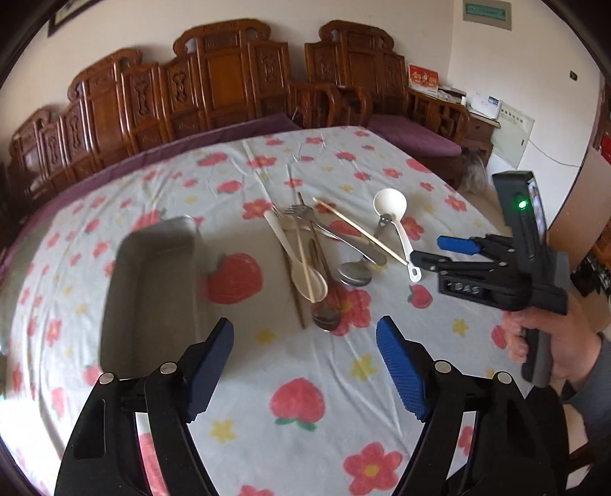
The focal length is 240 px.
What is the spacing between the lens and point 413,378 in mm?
72

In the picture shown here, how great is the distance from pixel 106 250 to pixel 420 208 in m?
0.58

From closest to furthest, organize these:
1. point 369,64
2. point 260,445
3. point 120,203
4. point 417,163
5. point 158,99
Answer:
point 260,445, point 120,203, point 417,163, point 158,99, point 369,64

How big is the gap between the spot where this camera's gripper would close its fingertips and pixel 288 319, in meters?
0.12

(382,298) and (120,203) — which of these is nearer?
(382,298)

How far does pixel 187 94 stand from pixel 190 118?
0.14m

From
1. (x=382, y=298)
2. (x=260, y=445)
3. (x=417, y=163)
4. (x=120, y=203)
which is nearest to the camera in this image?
(x=260, y=445)

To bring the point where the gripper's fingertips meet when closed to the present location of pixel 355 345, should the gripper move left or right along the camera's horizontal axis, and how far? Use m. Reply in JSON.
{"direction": "right", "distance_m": 0.052}

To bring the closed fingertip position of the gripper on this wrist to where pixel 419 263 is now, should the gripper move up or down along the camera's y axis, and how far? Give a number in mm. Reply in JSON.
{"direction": "up", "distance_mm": 30}

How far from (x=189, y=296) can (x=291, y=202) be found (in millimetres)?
222

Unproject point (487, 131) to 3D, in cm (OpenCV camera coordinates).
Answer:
(125.6, -88.3, 106.1)

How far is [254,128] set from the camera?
97.0 cm

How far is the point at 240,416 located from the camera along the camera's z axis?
0.579 ft

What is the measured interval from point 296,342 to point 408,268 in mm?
173

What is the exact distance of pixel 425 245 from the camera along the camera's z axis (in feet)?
1.06

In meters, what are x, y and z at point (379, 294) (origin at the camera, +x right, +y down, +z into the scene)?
(0.088, 0.041, 0.267)

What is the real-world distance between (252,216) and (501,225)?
5.318 ft

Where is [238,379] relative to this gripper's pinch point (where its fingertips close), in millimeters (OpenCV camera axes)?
(-65, 81, 71)

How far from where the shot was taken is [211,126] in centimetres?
101.7

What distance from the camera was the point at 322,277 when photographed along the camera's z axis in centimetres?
27.5

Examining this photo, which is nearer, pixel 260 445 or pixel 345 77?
pixel 260 445

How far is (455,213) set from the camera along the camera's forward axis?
1.248ft

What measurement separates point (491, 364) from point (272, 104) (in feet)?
4.43

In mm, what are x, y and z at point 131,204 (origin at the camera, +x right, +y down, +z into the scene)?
(-385, -123, 404)

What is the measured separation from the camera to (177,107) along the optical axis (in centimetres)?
89.0

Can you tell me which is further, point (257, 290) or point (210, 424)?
point (257, 290)

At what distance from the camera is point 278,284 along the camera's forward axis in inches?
10.90
